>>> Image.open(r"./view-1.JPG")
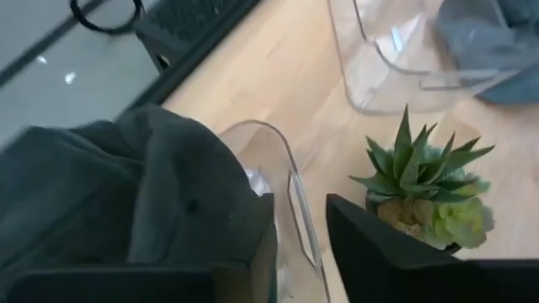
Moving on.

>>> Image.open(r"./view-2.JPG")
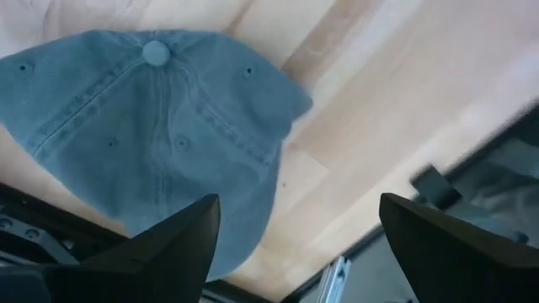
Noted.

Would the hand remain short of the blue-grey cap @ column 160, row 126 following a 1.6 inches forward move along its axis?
Yes
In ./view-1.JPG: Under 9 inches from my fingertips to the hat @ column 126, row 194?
Yes
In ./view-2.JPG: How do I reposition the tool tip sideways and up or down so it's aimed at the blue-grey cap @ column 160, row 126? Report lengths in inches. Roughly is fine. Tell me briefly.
3 inches left and 0 inches up, then it's aligned.
